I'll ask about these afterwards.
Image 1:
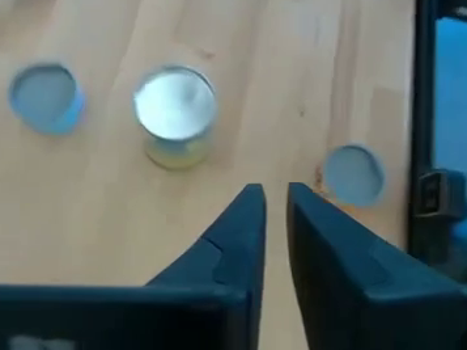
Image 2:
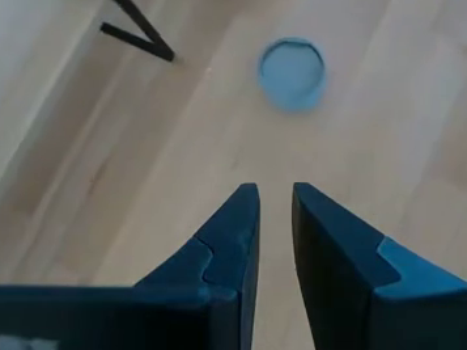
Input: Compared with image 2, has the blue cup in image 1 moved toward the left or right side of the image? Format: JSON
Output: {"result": "left"}
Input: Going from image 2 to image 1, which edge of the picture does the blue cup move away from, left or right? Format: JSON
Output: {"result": "right"}
